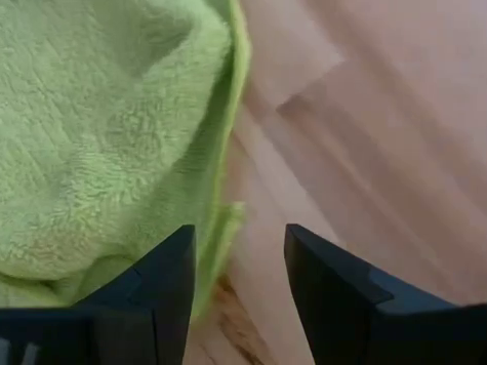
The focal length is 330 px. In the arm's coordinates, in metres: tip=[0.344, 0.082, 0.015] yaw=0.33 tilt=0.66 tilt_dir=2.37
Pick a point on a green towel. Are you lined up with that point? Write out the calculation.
Green towel: at (59, 97)
Spot straight below the gripper: (258, 240)
Gap right in the picture ≈ -0.094 m
Gap up in the picture ≈ 0.070 m
Picture right, in the arm's axes = (cos(yaw), sin(yaw)) = (cos(0.33), sin(0.33)) = (0.946, 0.324)
Picture up, in the arm's axes = (-sin(yaw), cos(yaw)) = (-0.324, 0.946)
Move = gap right * picture right + gap up * picture up = -0.094 * (0.946, 0.324) + 0.070 * (-0.324, 0.946) = (-0.112, 0.036) m
Goal = tip + move = (0.344, 0.082) + (-0.112, 0.036) = (0.232, 0.118) m
Distance to move = sqrt((-0.112)^2 + 0.036^2) = 0.118 m
Lined up (within 0.02 m)? 0.118 >= 0.02, so no
